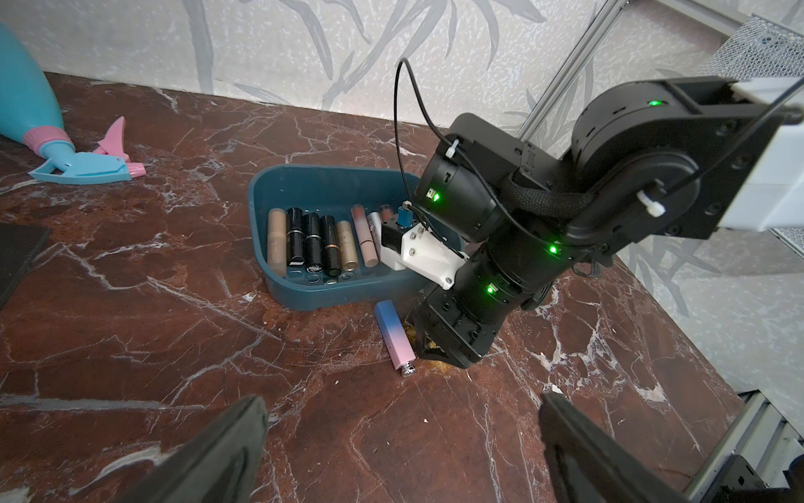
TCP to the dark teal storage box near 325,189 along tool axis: 30.7 cm
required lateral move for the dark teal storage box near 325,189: Left
